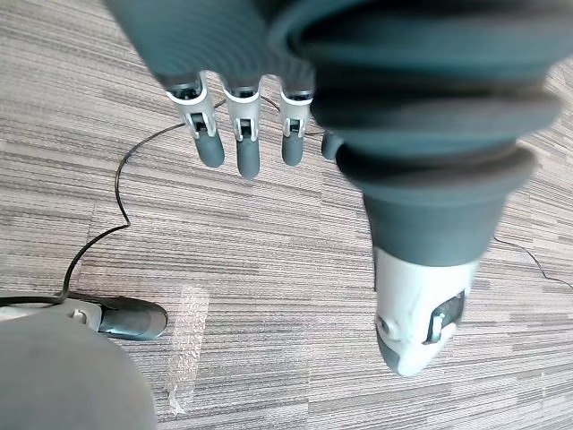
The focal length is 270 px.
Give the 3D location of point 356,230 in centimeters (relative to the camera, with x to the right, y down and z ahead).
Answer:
(17.3, 2.2, 73.6)

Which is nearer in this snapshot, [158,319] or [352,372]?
[158,319]

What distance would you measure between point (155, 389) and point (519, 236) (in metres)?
1.288

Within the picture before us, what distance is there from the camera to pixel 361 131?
0.060m

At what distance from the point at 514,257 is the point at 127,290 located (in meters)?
1.254

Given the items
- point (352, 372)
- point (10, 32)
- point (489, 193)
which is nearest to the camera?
point (489, 193)

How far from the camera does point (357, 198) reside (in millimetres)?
750

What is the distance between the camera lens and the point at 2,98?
1.526 feet

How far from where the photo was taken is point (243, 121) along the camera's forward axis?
0.484 feet

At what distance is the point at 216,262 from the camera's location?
58.3cm

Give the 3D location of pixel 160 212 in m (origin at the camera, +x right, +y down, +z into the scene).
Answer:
(-0.268, -0.020, 0.549)

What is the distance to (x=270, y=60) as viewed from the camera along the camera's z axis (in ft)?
0.247

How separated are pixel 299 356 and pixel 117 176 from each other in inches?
21.51

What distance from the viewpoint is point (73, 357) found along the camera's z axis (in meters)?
0.199

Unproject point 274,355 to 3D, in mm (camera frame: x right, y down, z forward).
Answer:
(-43, 299, 612)

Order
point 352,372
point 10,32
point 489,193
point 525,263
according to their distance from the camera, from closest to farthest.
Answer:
point 489,193 → point 10,32 → point 352,372 → point 525,263

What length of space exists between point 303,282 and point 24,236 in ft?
1.749

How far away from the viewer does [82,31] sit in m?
0.526

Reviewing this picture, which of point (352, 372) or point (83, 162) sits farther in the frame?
point (352, 372)

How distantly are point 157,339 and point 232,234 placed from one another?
25.0cm

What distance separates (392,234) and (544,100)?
0.039 m

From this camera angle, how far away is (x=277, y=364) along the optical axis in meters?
0.612
